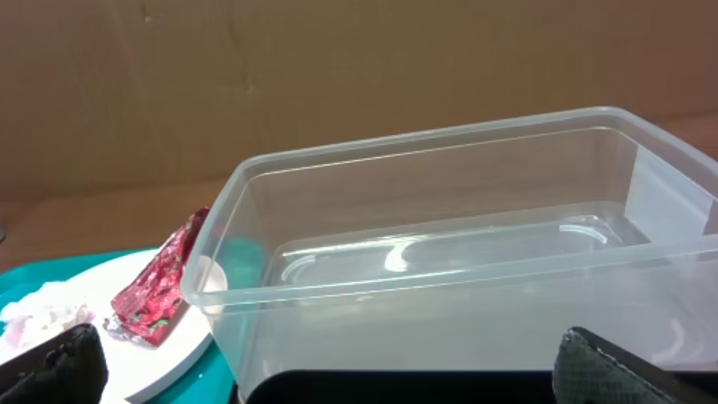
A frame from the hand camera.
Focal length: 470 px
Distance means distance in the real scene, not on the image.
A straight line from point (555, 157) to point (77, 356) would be 39 cm long.
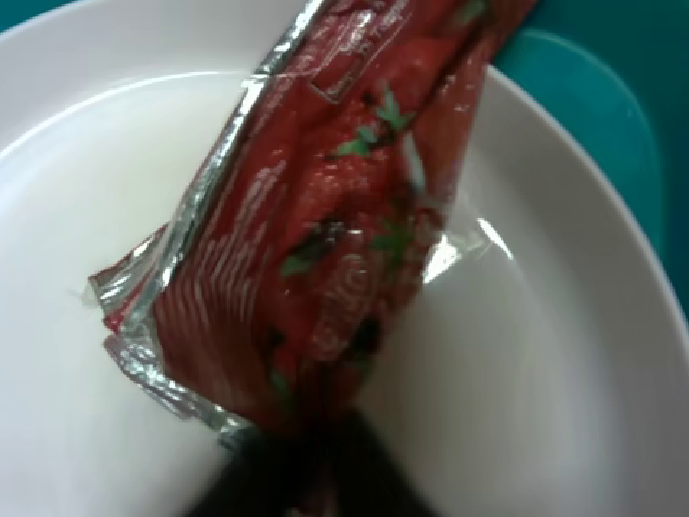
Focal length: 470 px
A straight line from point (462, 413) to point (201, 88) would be 9 cm long.
